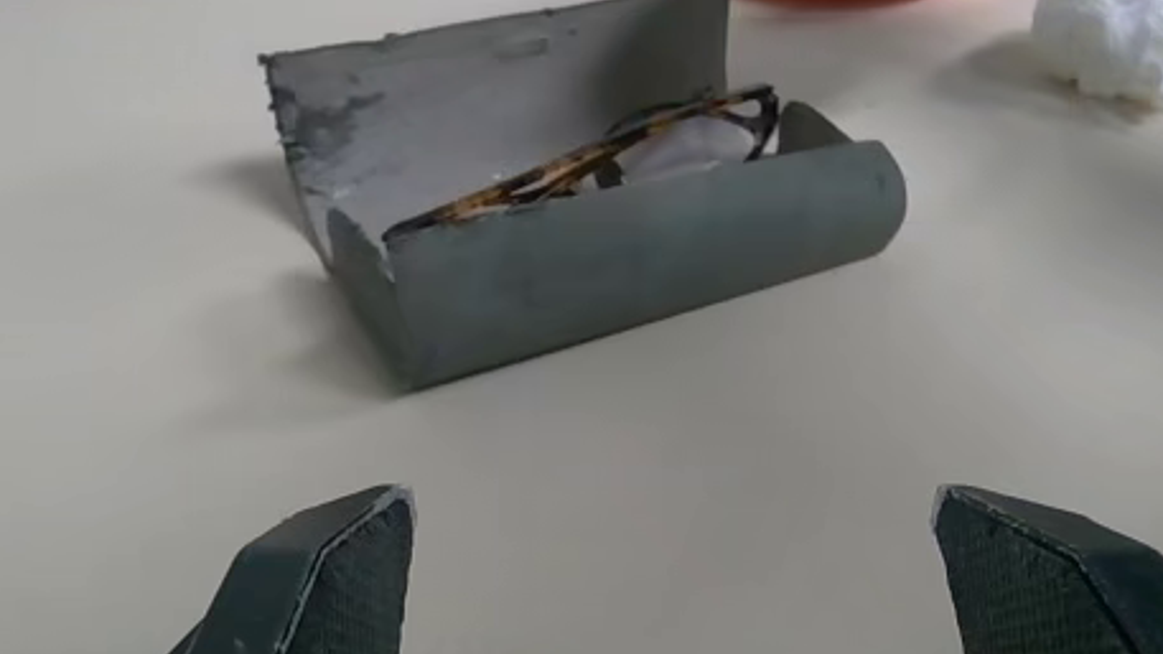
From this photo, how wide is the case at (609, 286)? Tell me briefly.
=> Around 15.7 cm across.
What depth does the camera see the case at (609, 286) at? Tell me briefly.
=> It's 26.0 cm away.
